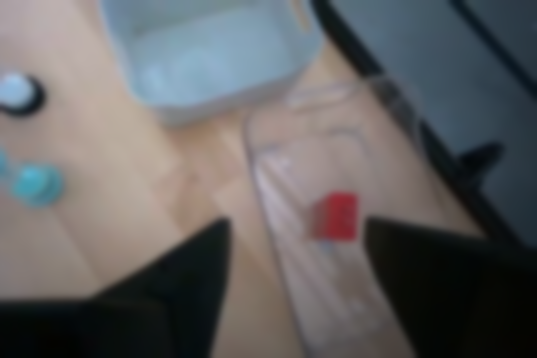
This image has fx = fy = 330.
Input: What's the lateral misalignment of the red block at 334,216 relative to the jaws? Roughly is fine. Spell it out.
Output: Five centimetres right.
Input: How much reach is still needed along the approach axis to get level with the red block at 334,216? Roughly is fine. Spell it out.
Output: Nineteen centimetres.
